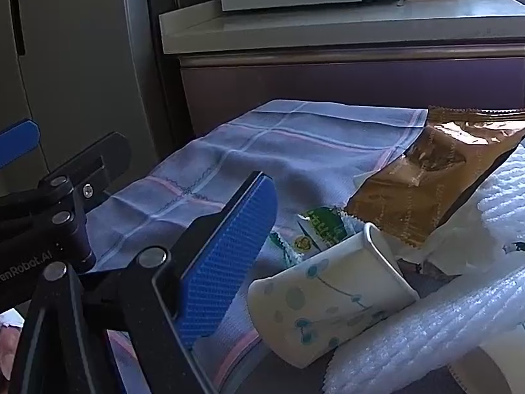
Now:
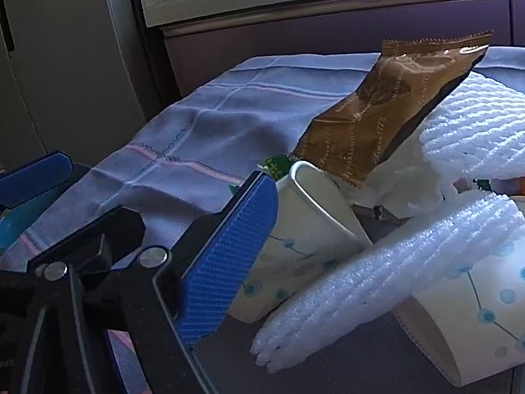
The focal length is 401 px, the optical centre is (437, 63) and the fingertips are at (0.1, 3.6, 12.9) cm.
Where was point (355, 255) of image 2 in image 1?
[409, 308]
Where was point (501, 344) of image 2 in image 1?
out of view
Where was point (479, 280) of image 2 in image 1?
out of view
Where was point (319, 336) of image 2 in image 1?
[393, 382]
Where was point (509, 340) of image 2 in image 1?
out of view
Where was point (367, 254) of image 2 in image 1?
[427, 309]
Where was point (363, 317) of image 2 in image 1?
[434, 365]
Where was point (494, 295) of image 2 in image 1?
out of view
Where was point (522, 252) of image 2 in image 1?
out of view
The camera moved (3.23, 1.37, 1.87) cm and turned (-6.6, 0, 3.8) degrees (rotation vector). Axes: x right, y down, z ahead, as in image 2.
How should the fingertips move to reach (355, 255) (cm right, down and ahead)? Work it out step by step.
In image 1: (409, 308)
Lens distortion: too large to triangulate
Depth ≈ 14.4 cm
Right of the camera ≈ -3.2 cm
Down from the camera ≈ 7.6 cm
Offset = (right, down, depth) - fingertips = (-3.2, 7.6, 14.4) - (0.1, 3.6, 12.9) = (-3.3, 4.0, 1.5) cm
Between the fingers? no
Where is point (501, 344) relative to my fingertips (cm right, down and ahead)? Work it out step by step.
In image 1: out of view, so can't triangulate
Depth ≈ 11.7 cm
Right of the camera ≈ 2.3 cm
Down from the camera ≈ 10.1 cm
Offset = (right, down, depth) - fingertips = (2.3, 10.1, 11.7) - (0.1, 3.6, 12.9) = (2.2, 6.5, -1.2) cm
Between the fingers? no
